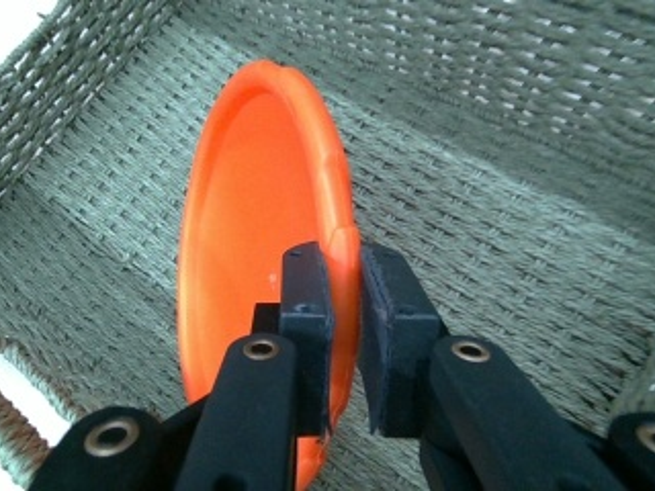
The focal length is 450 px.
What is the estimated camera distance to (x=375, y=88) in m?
0.288

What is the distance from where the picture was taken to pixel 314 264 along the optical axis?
0.308 feet

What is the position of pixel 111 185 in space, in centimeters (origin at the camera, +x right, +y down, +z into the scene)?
(-14.6, -4.1, 29.0)

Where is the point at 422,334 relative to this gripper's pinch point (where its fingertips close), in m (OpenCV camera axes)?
(0.016, 0.006, -0.036)

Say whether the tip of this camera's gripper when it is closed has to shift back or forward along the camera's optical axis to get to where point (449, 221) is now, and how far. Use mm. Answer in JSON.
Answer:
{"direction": "forward", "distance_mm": 140}

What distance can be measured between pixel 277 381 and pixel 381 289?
3.1cm

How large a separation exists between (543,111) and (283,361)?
231mm

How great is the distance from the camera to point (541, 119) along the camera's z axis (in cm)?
24.9

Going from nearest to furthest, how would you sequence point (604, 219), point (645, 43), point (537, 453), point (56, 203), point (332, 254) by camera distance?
1. point (537, 453)
2. point (332, 254)
3. point (645, 43)
4. point (604, 219)
5. point (56, 203)

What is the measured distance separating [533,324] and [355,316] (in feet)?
0.548

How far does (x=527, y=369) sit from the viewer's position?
0.728 feet

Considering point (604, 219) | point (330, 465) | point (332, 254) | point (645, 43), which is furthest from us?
point (604, 219)

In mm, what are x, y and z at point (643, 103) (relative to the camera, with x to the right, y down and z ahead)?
(140, -63, 207)

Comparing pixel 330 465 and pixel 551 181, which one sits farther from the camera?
pixel 551 181

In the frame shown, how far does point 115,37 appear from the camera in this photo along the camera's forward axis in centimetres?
30.3

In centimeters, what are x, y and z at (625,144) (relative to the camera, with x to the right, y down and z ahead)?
(14.7, -5.0, 23.1)

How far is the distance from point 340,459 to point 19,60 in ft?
0.974

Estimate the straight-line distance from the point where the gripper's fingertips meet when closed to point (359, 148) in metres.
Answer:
0.177

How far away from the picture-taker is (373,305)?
8.5 cm

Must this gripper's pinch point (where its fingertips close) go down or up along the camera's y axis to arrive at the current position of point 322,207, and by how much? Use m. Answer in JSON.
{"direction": "up", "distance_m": 0.017}

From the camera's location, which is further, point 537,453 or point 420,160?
point 420,160

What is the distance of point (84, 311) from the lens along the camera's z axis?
0.261m

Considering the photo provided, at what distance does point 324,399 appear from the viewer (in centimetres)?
7.9

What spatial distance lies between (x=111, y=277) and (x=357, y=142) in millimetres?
175

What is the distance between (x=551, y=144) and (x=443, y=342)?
0.738ft

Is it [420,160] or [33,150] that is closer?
[420,160]

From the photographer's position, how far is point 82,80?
0.297m
